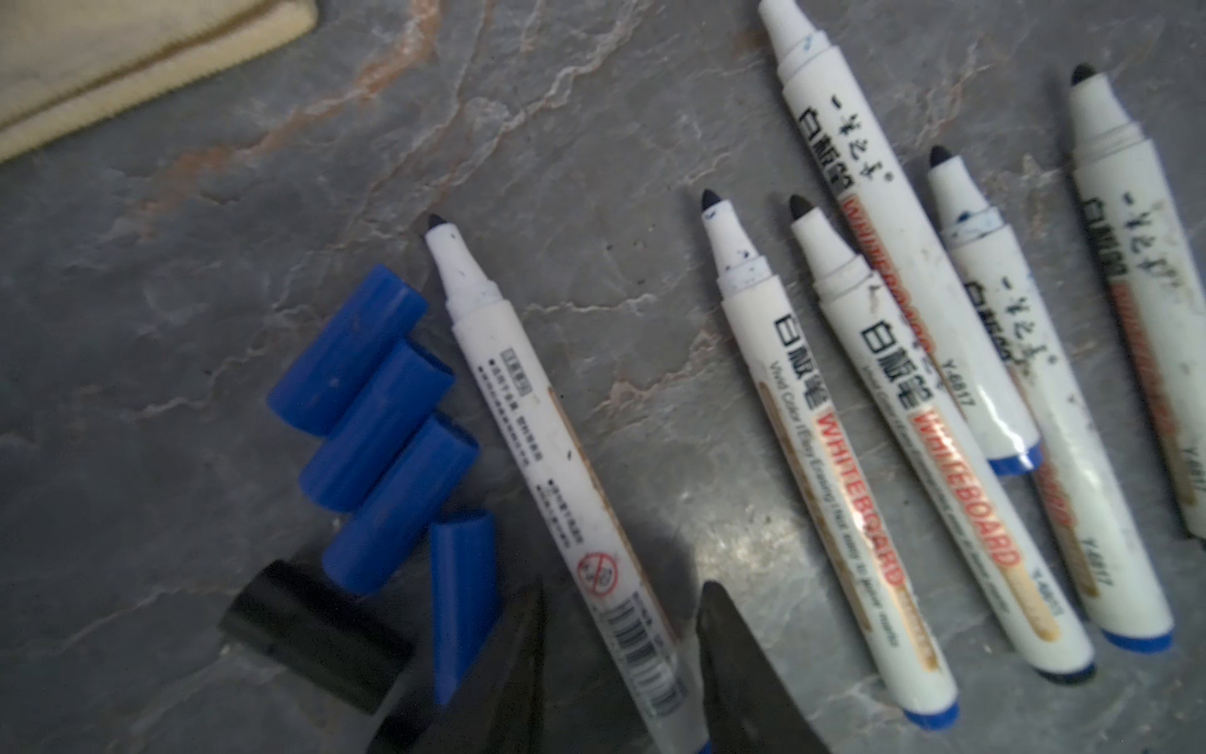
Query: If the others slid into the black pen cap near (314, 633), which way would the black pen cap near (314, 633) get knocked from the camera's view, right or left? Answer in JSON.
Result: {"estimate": "left"}
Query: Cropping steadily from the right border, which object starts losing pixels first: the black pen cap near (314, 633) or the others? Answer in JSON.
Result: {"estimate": "the others"}
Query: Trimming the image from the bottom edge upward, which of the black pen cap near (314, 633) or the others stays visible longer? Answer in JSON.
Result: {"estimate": "the others"}
